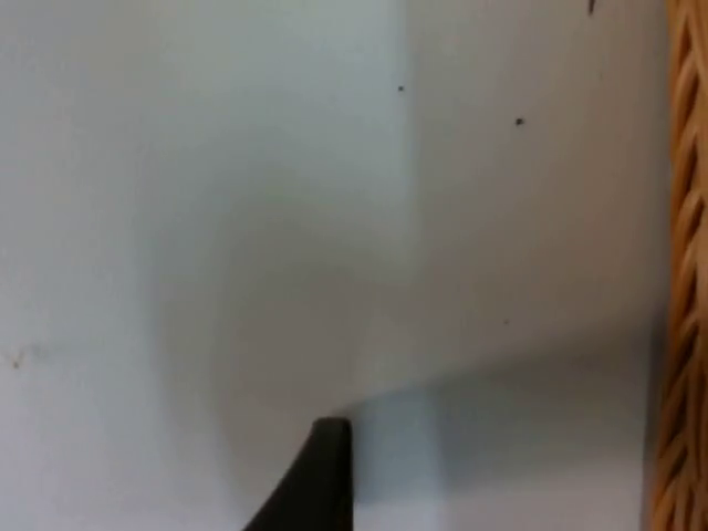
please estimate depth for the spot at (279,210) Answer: 113mm
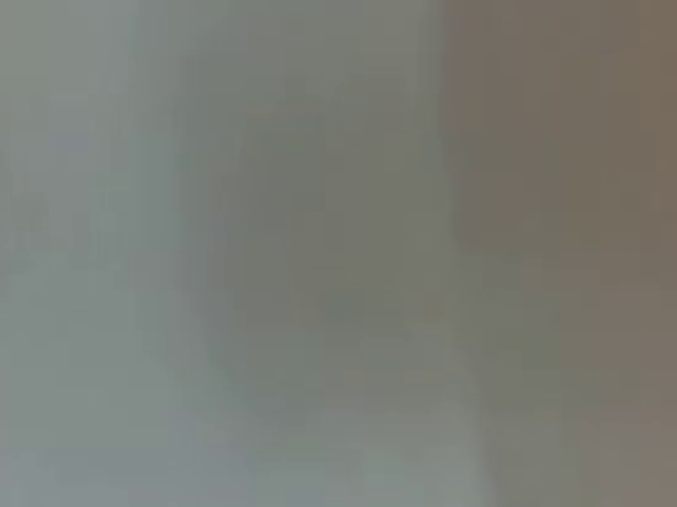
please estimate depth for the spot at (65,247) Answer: 176mm
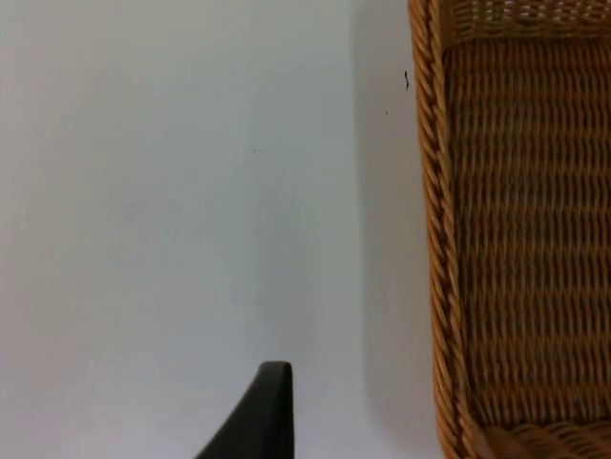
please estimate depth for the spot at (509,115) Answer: 370mm
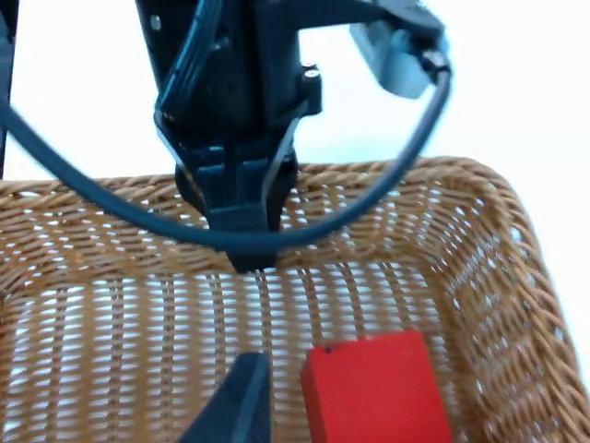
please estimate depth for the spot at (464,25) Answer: 532mm
